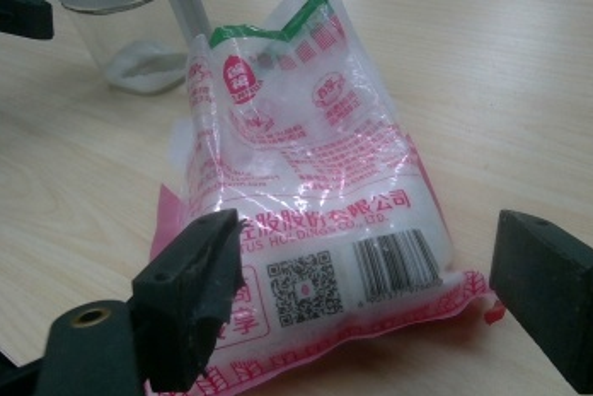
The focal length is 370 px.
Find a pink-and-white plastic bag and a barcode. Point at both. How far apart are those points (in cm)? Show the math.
Pink-and-white plastic bag: pixel (305, 159), depth ≈ 16.2 cm
Barcode: pixel (396, 260), depth ≈ 12.6 cm
Gap in the image plane ≈ 5.1 cm
Depth gap = 16.2 - 12.6 = 3.6 cm
Distance = √(gap in the image plane² + depth gap²) = √(5.1² + 3.6²) = 6.2 cm
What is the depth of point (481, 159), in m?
0.22
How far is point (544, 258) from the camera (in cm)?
7.9
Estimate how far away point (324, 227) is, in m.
0.13
